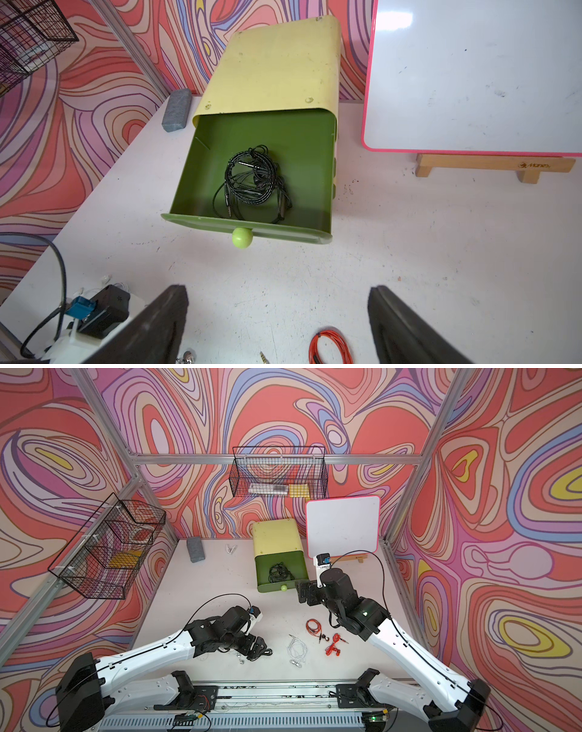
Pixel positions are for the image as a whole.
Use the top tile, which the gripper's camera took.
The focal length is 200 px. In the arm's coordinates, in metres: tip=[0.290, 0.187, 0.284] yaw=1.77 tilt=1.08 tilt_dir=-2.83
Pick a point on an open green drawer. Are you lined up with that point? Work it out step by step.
Open green drawer: pixel (252, 132)
Where the gripper would land if it went straight down: (316, 323)
Error right in the image ≈ -0.071 m
Error up in the image ≈ 0.233 m
Image right, in the arm's axes = (cos(yaw), sin(yaw)) = (cos(1.77), sin(1.77)) = (-0.198, 0.980)
Image up, in the arm's axes = (-sin(yaw), cos(yaw)) = (-0.980, -0.198)
Move = error right * image right + error up * image up = -0.071 * (-0.198, 0.980) + 0.233 * (-0.980, -0.198) = (-0.214, -0.116) m
Target = tip + move = (0.290, 0.187) + (-0.214, -0.116) = (0.076, 0.071) m
Distance to move = sqrt((-0.214)^2 + (-0.116)^2) = 0.243 m
Lined up (within 0.02 m)? 0.243 >= 0.02, so no
